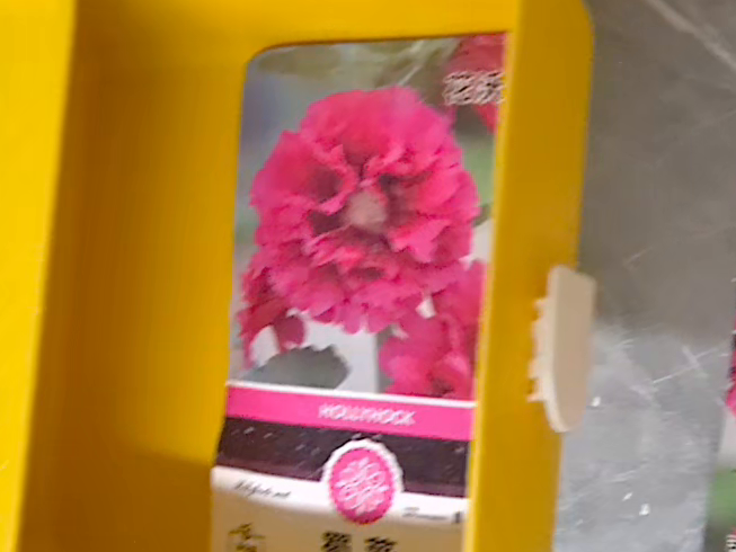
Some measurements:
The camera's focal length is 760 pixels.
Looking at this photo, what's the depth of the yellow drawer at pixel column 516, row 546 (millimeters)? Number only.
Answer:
182
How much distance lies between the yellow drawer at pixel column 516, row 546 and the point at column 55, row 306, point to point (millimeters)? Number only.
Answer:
140
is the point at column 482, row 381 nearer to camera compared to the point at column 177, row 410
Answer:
yep
